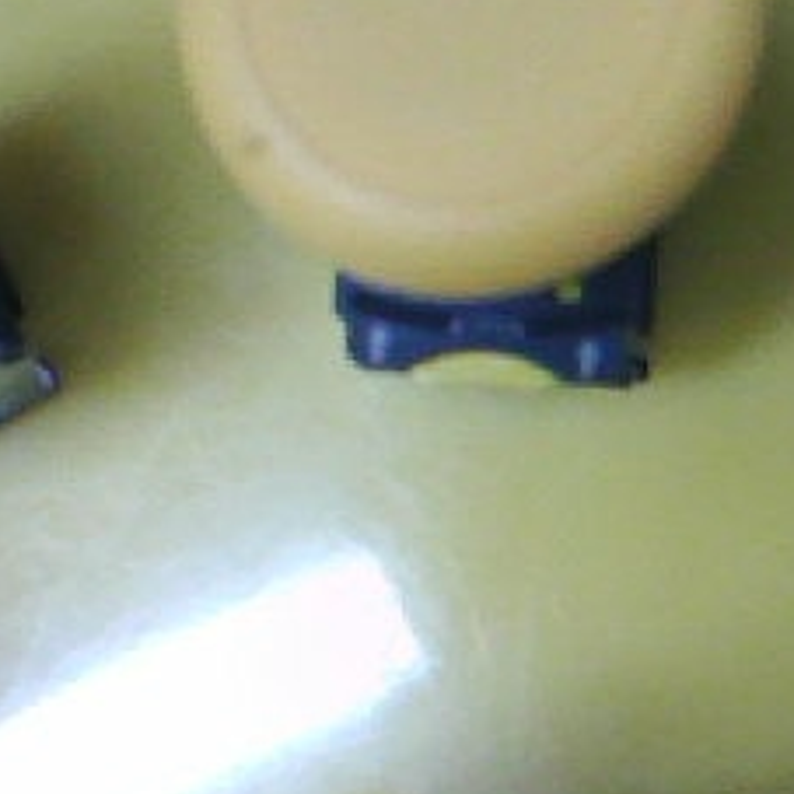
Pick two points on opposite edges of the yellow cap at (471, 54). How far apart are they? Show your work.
Physical size ~ 3.8 cm
Opposite edges: (187, 54), (757, 54)
Size in the image = 757 - 187 = 570 px
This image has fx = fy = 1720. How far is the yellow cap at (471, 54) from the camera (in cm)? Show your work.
Distance = focal length * physical size / size in the image = 1720 * 3.8 / 570 = 11.5 cm
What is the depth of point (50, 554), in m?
0.20
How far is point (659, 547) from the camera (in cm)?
18.8
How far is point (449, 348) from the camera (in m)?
0.15
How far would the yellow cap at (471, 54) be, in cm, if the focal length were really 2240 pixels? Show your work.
Distance = focal length * physical size / size in the image = 2240 * 3.8 / 570 = 14.9 cm
